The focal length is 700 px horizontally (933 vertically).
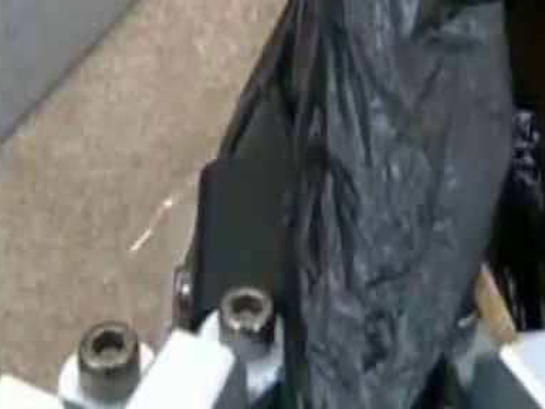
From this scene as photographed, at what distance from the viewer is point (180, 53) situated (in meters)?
0.52

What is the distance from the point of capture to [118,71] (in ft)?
1.66

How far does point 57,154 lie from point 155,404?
1.353 feet

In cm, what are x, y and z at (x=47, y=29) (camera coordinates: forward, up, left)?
(43.6, 8.5, 14.5)

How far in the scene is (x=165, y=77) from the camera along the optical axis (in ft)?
1.68

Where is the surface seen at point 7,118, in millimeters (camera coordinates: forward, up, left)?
(453, 43, 177)

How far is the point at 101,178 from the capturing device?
0.47m

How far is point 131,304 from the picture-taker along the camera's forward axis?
43.7 centimetres

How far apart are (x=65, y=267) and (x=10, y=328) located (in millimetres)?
44

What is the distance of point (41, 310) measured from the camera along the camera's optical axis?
1.394 ft

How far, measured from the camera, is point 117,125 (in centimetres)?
48.9

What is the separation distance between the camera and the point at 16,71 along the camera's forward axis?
0.43 meters

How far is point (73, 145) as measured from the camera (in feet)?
1.56

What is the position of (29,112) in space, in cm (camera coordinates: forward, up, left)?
(47.5, 4.8, 17.1)
